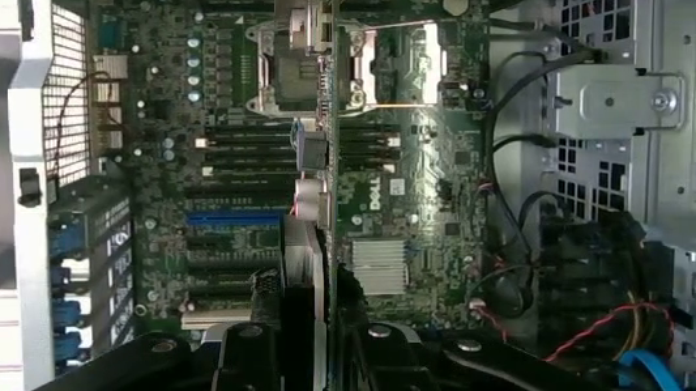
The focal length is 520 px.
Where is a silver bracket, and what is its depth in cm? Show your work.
Location: (600, 101)
Edges: (551, 102), (682, 102)
Size in the image = 682 - 551 = 131 px
Physical size: about 8.6 cm
Distance = focal length * physical size / size in the image = 520 * 8.6 / 131 = 34.1 cm
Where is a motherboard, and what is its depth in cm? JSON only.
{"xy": [201, 88], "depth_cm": 40.1}
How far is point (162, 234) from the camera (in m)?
0.409
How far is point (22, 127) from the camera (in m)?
0.252
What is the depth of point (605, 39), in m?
0.364
